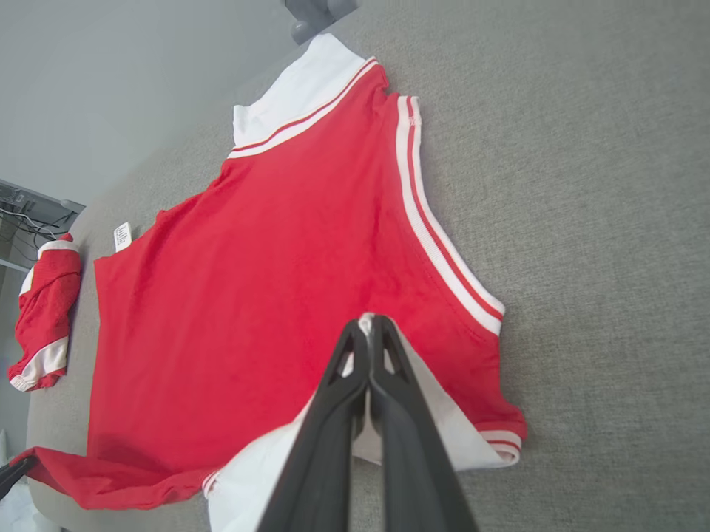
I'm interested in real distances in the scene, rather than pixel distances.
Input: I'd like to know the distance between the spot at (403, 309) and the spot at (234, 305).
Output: 14.4 centimeters
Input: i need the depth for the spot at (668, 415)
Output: 13.5 centimeters
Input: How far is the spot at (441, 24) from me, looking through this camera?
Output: 26.4 centimeters
